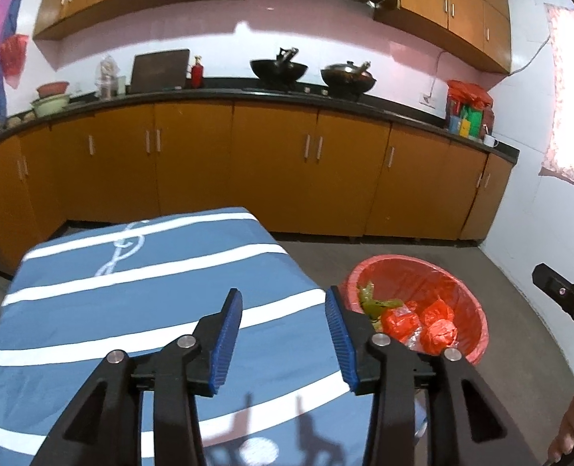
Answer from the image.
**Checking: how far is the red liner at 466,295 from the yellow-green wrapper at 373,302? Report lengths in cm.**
22.7 cm

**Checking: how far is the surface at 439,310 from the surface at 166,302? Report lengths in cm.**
45.4 cm

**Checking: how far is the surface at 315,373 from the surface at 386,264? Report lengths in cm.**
29.5 cm

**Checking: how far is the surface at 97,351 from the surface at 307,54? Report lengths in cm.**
174.7 cm

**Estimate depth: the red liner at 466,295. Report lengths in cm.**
38.6 cm

